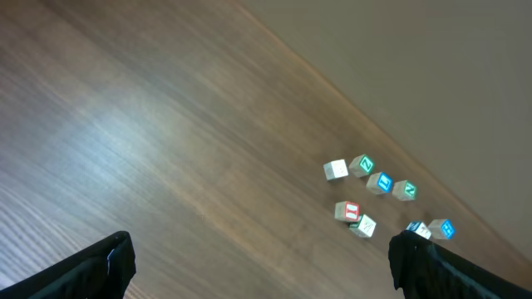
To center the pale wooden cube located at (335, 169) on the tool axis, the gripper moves 12.3 cm to the right and 17.7 cm down.
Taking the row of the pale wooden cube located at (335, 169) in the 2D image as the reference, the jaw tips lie below it.
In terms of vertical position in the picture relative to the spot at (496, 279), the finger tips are further up.
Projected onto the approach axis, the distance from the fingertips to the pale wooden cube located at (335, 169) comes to 35.9 cm.
